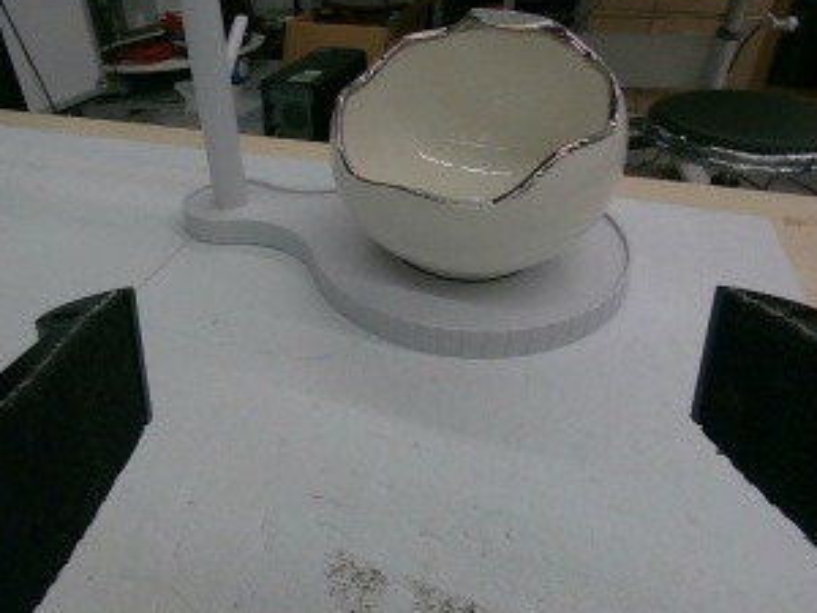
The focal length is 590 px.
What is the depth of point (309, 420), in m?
0.23
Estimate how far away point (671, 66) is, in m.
2.09
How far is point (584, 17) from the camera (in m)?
2.15
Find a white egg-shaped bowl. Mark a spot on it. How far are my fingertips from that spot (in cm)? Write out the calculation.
Where the fingertips would meet: pixel (403, 322), depth ≈ 11.2 cm
White egg-shaped bowl: pixel (477, 140), depth ≈ 31.7 cm
Forward = object depth - fingertip depth = 31.7 - 11.2 = 20.5 cm
Right of the fingertips ≈ 5.6 cm
Down from the fingertips ≈ -8.6 cm
Straight-line distance = √(forward² + right² + down²) = √(20.5² + 5.6² + (-8.6)²) = 22.9 cm
